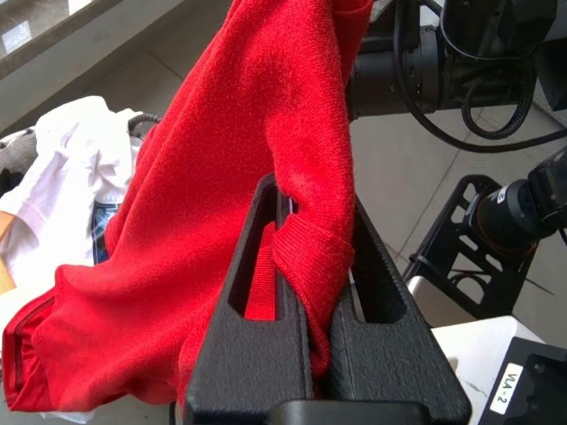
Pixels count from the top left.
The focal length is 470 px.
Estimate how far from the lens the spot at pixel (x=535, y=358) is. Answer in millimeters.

360mm

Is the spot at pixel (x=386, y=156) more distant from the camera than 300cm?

no

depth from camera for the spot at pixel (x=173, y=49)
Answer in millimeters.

1218mm

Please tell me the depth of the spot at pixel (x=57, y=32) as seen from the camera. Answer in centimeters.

83.8cm

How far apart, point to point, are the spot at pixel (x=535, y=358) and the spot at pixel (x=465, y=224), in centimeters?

36.3cm

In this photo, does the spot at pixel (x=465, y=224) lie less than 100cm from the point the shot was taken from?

yes

